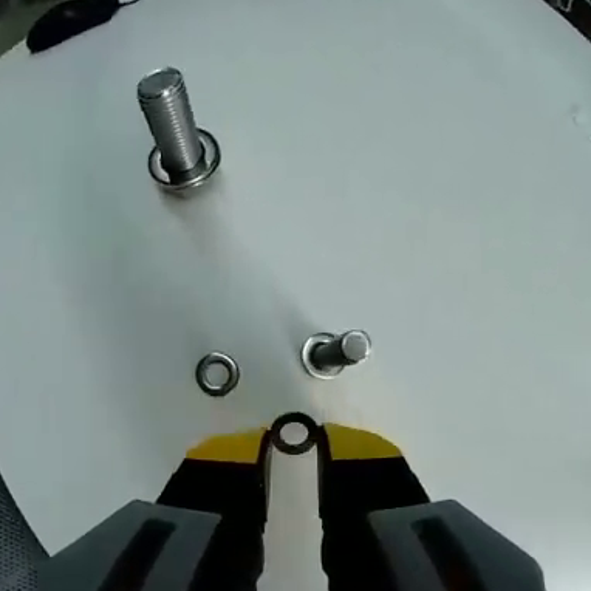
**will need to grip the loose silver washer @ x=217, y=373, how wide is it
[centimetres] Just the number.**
2.0

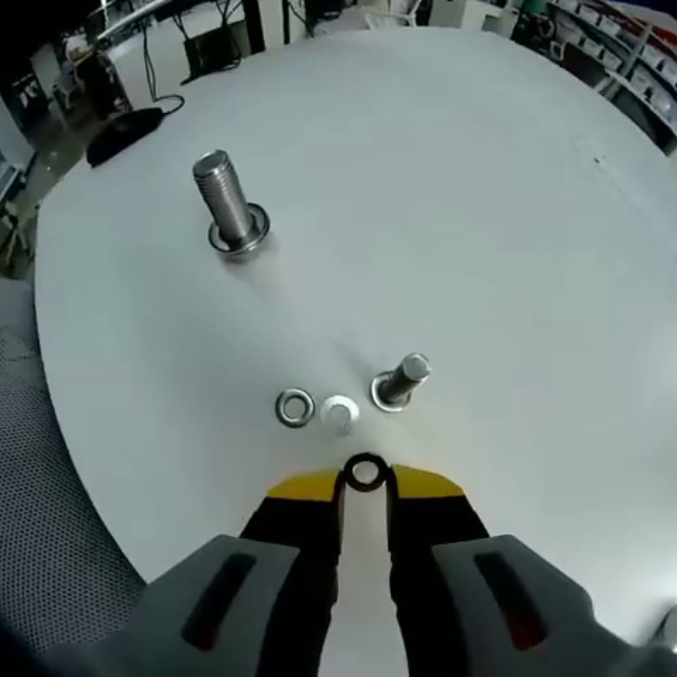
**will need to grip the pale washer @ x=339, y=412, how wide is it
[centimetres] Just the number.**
1.8

